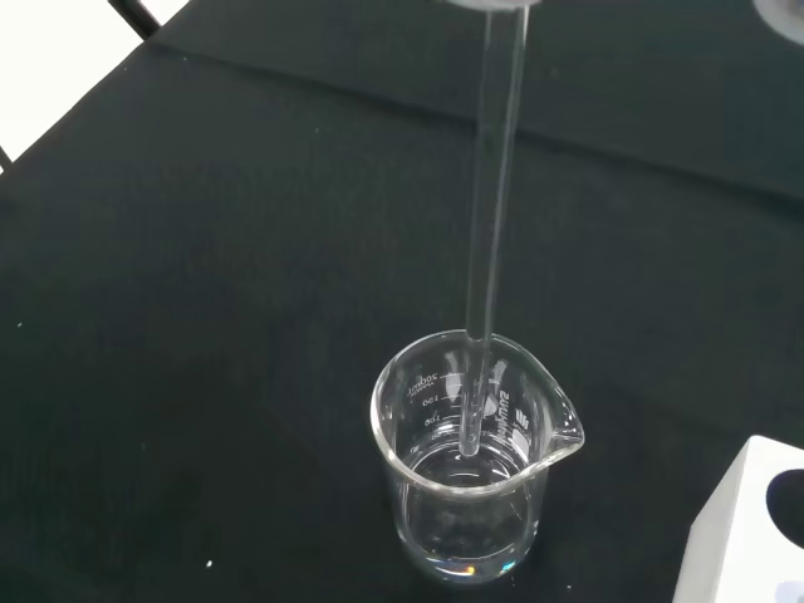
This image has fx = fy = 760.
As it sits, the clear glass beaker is 0.096m tall.
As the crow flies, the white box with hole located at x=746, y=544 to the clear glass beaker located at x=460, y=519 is 0.094m.
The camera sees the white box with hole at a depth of 0.252m.
